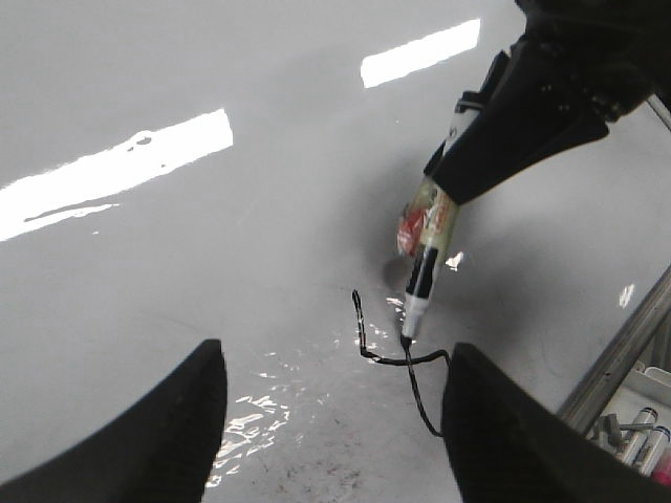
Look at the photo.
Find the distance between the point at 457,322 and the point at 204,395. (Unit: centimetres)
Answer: approx 23.3 cm
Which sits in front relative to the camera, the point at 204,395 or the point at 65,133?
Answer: Closer: the point at 204,395
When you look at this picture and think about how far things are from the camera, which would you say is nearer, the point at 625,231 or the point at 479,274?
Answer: The point at 479,274 is nearer.
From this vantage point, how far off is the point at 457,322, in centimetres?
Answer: That's 30.7 cm.
